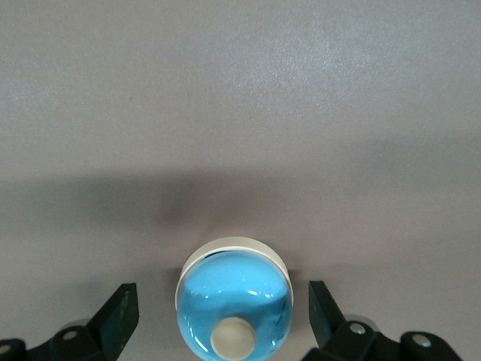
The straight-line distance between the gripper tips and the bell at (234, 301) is 3.6 cm.
